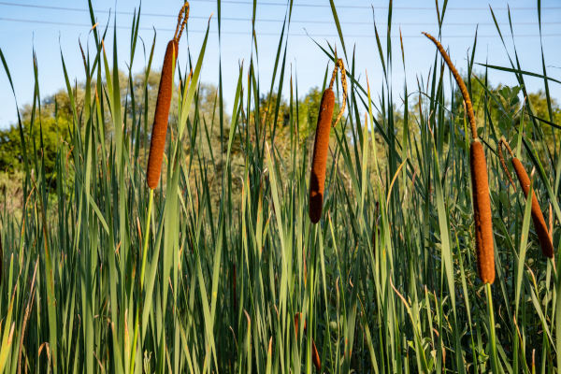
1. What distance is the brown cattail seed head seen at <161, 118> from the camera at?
35.6in
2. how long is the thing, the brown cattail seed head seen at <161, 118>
7.9in
